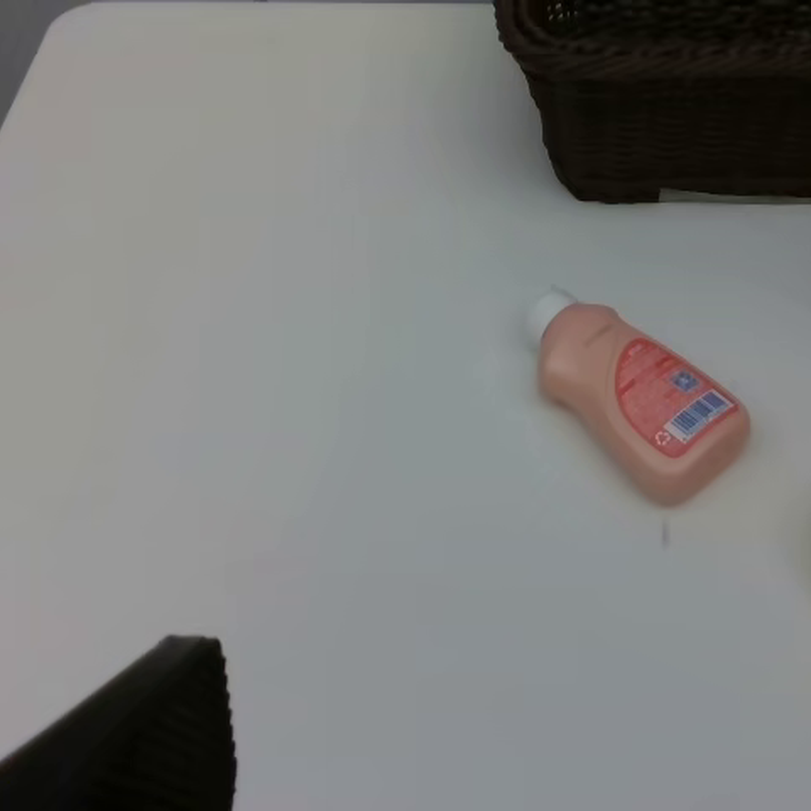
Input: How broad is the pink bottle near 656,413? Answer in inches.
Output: It measures about 1.9 in.
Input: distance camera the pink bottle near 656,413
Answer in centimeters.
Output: It's 41.1 cm away.
